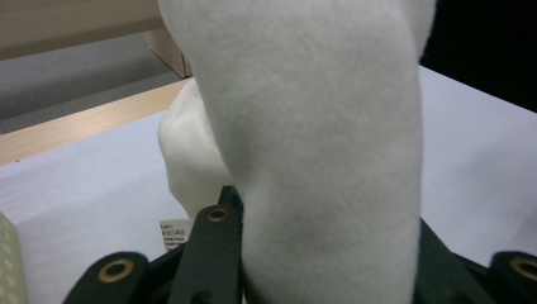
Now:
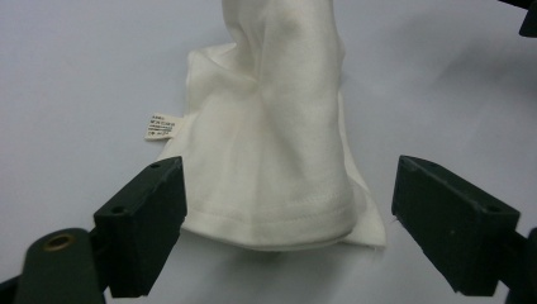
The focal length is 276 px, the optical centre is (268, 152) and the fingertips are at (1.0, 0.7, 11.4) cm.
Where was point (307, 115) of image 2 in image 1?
out of view
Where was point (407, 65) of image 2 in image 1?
[480, 215]
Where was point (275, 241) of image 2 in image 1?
out of view
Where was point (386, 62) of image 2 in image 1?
[458, 210]
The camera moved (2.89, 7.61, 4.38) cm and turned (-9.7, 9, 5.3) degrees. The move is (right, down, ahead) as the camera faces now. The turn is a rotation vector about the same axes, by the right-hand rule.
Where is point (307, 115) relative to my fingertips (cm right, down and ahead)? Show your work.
In image 1: out of view, so can't triangulate
Estimated depth ≈ 12.2 cm
Right of the camera = (x − centre x) × depth ÷ focal length = (307 − 268) × 12.2 ÷ 276 = 1.7 cm
Down from the camera = (y − centre y) × depth ÷ focal length = (115 − 152) × 12.2 ÷ 276 = -1.6 cm
Offset = (right, down, depth) − fingertips = (1.7, -1.6, 12.2) − (1.0, 0.7, 11.4) = (0.7, -2.3, 0.8) cm
Is that point where the fingertips would close? no
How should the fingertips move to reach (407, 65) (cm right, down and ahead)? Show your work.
In image 1: (480, 215)
Lens distortion: small
Without the rotation = (480, 215) rotated by (9.7, -9, -5.3) degrees = (417, 148)
Parallax in y = 148 − 65 = 83 px
Pixels from centre = 148 − 152 = -4 px
Depth = (focal length × move down − pixels from centre × move ahead) ÷ parallax = (276 × 7.61 − (-4) × 4.38) ÷ 83 = (2100.36 − (-17.52)) ÷ 83 = 2117.88 ÷ 83 = 25.5 cm
Right of the camera ≈ 13.0 cm
Down from the camera ≈ -8.1 cm
Offset = (right, down, depth) − fingertips = (13.0, -8.1, 25.5) − (1.0, 0.7, 11.4) = (12.0, -8.8, 14.1) cm
Is that point where the fingertips would close? no
